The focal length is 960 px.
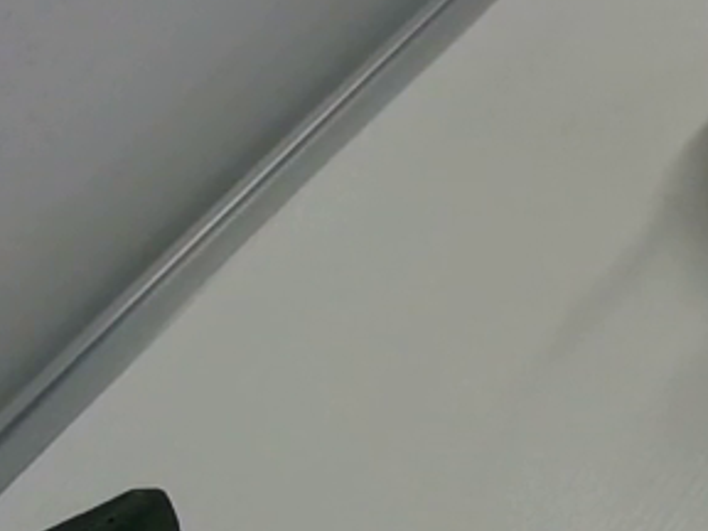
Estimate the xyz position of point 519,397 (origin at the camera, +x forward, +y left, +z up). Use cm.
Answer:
(43.5, -7.6, -6.0)

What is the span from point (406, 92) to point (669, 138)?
0.15 m

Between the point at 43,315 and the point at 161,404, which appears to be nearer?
the point at 161,404

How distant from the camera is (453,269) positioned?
0.49 m

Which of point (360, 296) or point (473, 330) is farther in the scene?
point (360, 296)

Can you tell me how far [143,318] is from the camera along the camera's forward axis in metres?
0.55

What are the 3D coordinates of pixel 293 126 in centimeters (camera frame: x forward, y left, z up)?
(61.0, 3.4, 8.2)

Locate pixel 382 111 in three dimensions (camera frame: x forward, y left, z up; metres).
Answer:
(0.565, -0.018, 0.085)

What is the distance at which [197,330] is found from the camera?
20.21 inches

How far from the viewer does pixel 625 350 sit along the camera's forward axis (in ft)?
1.42

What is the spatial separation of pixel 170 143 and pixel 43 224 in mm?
82

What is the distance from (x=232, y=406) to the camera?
479 mm

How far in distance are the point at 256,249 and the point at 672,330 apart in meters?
0.23

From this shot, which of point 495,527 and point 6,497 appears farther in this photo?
point 6,497

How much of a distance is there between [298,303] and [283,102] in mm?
152

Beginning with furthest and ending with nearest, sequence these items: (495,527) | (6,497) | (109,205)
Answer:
(109,205), (6,497), (495,527)

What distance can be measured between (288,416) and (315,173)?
0.505 feet

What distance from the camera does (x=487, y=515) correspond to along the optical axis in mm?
406

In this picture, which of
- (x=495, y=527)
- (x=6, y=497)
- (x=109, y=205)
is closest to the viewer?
(x=495, y=527)

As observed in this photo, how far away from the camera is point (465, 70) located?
0.56 meters

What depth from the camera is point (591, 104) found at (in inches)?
20.60

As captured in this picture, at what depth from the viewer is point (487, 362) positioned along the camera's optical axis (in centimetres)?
45.0

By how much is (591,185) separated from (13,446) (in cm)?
33.2
